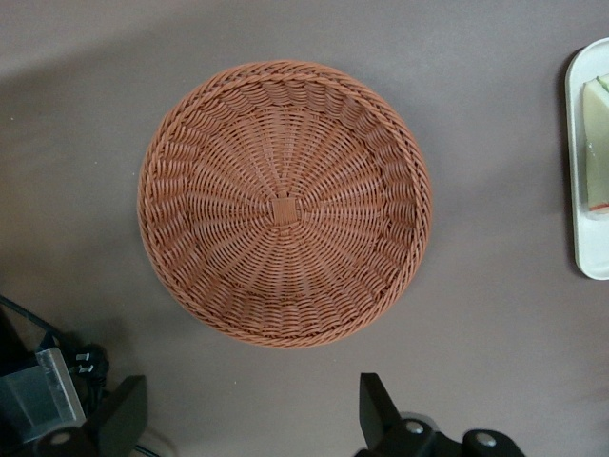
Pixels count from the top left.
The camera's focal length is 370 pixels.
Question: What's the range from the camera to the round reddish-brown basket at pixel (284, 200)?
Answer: Around 40.4 centimetres

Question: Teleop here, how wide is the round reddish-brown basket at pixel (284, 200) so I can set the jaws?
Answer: Around 28.7 centimetres

